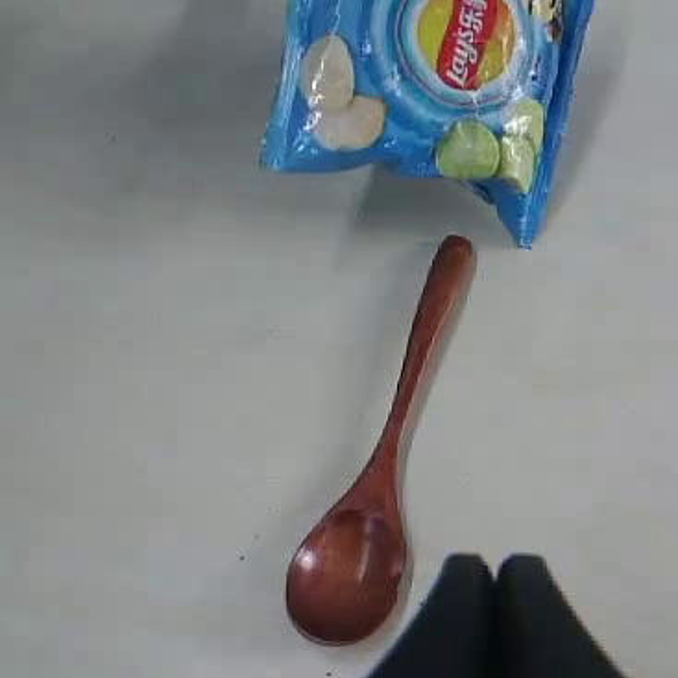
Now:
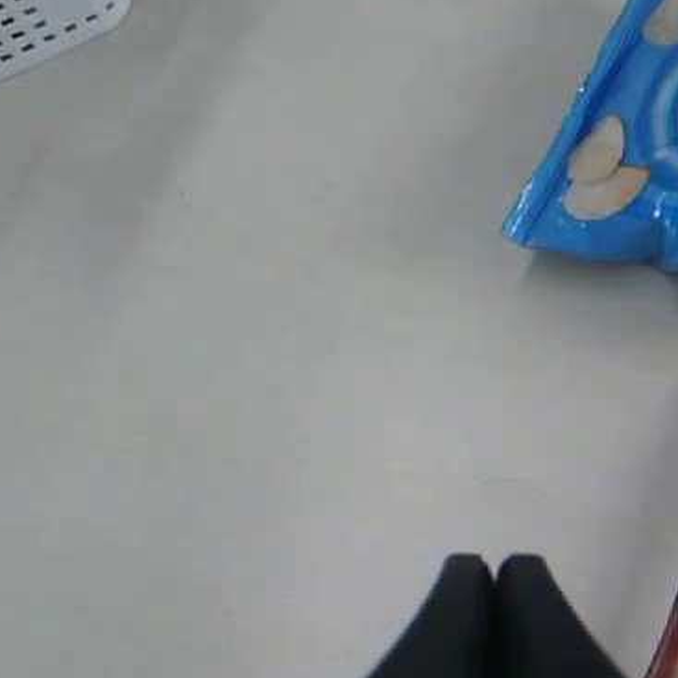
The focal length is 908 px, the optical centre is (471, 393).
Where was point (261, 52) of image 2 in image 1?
[41, 49]
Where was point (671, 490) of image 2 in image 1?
[392, 320]
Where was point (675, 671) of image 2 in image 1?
[401, 433]
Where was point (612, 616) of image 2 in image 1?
[352, 411]
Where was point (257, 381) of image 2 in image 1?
[51, 284]
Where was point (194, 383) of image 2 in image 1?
out of view
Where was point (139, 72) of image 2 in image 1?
out of view
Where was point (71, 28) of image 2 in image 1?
out of view
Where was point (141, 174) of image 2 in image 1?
out of view
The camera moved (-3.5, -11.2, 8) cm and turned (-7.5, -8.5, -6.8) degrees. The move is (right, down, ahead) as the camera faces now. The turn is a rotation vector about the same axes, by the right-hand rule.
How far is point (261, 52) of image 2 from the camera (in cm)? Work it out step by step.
Same point in image 1: (41, 49)
Lens distortion: small
Corrected for the turn = (41, 49) rotated by (7.5, 8.5, 6.8) degrees = (225, -113)
Disparity in y = -113 - 52 = -165 px
Pixels from centre = -113 - 393 = -506 px
Depth = (focal length × move down - pixels from centre × move ahead) / disparity = (908 × (-11.2) - (-506) × 8) / (-165) = (-10169.6 - (-4048)) / (-165) = -6121.6 / (-165) = 37.1 cm
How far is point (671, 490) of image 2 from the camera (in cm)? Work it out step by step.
Same point in image 1: (392, 320)
Lens distortion: small
Corrected for the turn = (392, 320) rotated by (7.5, 8.5, 6.8) degrees = (543, 198)
Disparity in y = 198 - 490 = -292 px
Pixels from centre = 198 - 393 = -195 px
Depth = (focal length × move down - pixels from centre × move ahead) / disparity = (908 × (-11.2) - (-195) × 8) / (-292) = (-10169.6 - (-1560)) / (-292) = -8609.6 / (-292) = 29.5 cm
